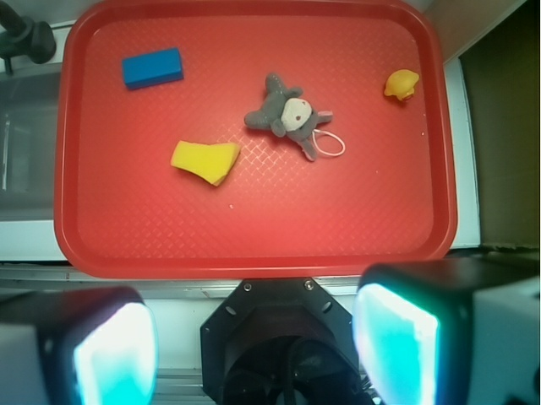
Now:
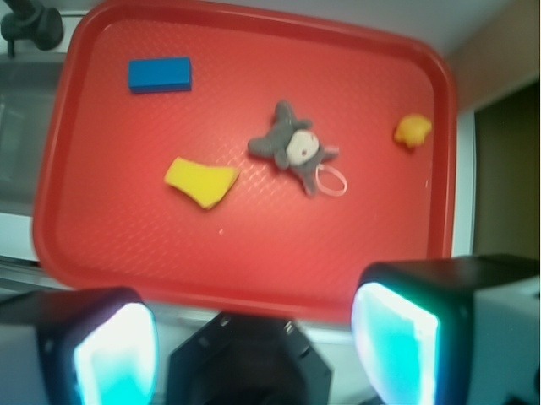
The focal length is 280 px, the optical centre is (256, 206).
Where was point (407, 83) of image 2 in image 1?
[390, 40]
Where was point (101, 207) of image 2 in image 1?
[116, 199]
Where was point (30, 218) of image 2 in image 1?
[51, 221]
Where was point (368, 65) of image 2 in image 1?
[349, 28]
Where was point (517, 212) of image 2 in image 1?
[514, 146]
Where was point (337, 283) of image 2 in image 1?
[349, 240]
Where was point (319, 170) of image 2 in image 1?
[316, 135]
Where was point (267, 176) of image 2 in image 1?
[267, 148]
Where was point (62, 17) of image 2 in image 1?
[53, 29]
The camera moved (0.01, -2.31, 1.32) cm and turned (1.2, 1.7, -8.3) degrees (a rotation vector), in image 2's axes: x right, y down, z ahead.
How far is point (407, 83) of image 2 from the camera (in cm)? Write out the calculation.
Same point in image 1: (390, 40)
Lens distortion: too large to triangulate
Depth by eye ≈ 29.5 cm
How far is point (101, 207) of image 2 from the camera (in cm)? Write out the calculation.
Same point in image 1: (116, 199)
Lens distortion: small
Corrected for the turn = (116, 199) rotated by (-1.2, -1.7, 8.3) degrees = (108, 184)
Disparity in y = 184 − 207 = -23 px
Pixels from centre = 184 − 206 = -22 px
Depth = (focal length × move down − pixels from centre × move ahead) / disparity = (280 × (-2.31) − (-22) × 1.32) / (-23) = (-646.8 − (-29.04)) / (-23) = -617.76 / (-23) = 26.9 cm
